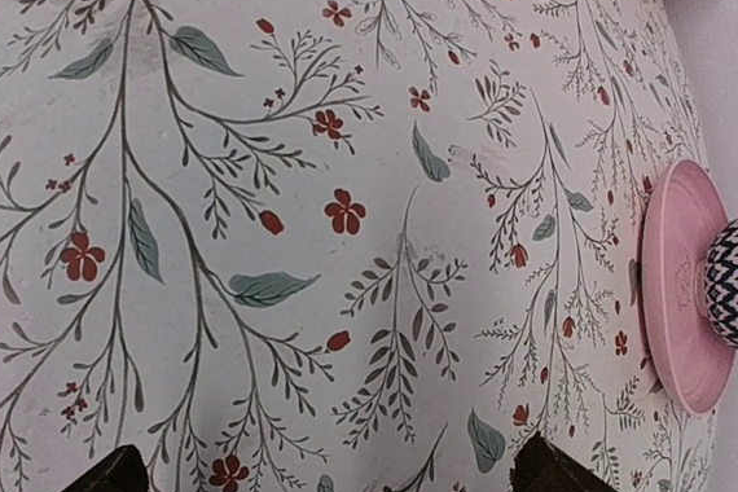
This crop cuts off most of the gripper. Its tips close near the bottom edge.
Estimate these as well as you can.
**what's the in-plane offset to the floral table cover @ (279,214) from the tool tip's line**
Shift 1.8 cm to the left and 3.1 cm up.

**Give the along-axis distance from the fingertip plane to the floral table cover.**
I'd say 8.5 cm.

